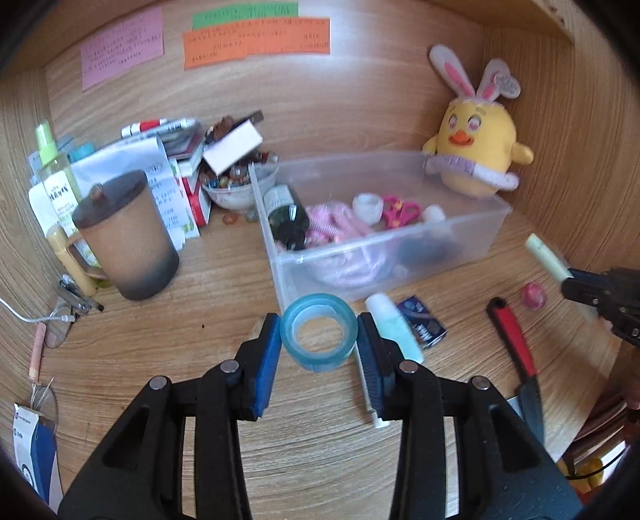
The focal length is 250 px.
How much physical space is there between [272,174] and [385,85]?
0.252m

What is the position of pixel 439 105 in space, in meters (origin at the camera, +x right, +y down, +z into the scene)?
(0.227, -0.293, 0.360)

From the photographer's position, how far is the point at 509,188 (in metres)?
0.278

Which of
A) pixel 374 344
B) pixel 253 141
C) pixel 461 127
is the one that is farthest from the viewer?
pixel 461 127

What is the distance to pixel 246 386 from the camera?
0.068 meters

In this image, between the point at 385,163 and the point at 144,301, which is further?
the point at 385,163

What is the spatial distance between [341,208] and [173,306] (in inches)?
8.25

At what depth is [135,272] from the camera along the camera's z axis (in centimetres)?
18.7

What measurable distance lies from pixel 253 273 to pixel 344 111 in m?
0.287

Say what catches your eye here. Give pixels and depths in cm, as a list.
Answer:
- tape roll (319,337): 19.2 cm
- plush chick (476,156): 29.1 cm

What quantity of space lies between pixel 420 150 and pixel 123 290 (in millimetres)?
521

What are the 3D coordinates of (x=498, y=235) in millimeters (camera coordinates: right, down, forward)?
(262, -35, 292)

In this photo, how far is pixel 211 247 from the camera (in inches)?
10.77

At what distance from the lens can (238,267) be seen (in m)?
0.251

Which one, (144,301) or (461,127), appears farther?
(461,127)

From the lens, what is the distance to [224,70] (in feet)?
0.808

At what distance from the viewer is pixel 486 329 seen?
0.616ft

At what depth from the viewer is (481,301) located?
0.693 feet
